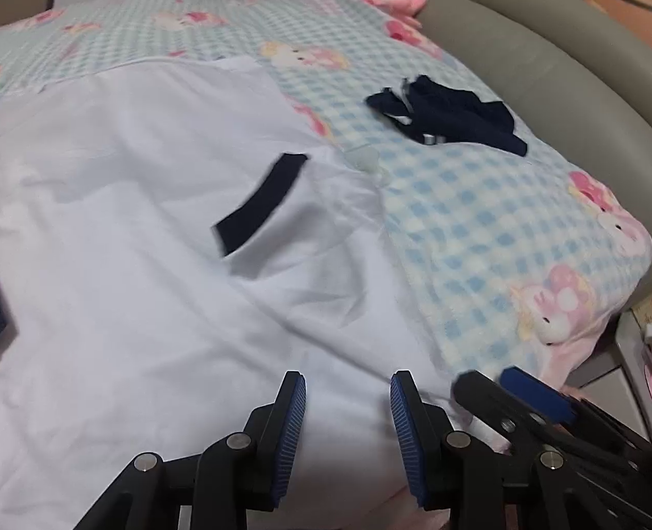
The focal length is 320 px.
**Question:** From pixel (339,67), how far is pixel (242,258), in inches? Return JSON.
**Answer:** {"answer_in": 18.2}

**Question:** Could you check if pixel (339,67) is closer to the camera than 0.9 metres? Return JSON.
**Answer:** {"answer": true}

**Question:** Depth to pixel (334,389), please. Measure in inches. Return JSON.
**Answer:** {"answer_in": 5.3}

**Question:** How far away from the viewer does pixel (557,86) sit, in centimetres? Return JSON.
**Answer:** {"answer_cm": 49.5}

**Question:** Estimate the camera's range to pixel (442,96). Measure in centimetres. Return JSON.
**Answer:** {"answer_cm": 35.7}

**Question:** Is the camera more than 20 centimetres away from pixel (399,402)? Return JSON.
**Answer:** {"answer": false}

